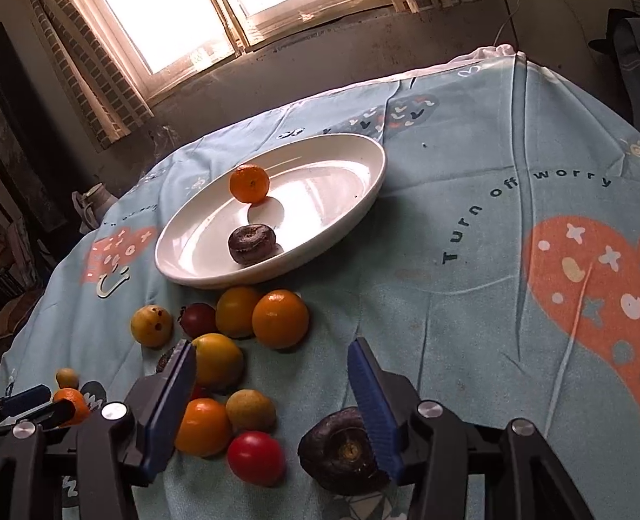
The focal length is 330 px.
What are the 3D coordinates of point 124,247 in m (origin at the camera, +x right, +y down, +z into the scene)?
(-0.293, -0.020, 0.439)

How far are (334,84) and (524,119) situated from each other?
2.950 feet

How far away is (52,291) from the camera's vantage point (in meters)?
0.42

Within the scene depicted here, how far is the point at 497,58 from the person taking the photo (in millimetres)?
432

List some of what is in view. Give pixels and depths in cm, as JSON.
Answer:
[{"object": "dark fruit", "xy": [341, 453], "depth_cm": 13.6}]

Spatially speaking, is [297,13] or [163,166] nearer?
[163,166]

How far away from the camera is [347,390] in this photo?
18.0cm

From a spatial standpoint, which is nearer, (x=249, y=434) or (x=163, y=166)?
(x=249, y=434)

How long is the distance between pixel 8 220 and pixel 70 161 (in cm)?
84.8

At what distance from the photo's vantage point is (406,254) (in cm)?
23.8

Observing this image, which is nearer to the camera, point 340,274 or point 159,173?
point 340,274

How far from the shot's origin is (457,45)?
0.86 metres

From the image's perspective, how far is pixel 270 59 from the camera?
1005 millimetres

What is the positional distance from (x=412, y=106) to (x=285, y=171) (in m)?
0.19

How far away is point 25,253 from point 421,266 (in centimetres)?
222.2

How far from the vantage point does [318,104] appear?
0.59 m

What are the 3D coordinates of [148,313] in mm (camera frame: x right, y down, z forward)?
(-150, 48, 263)

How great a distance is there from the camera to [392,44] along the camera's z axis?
35.89 inches
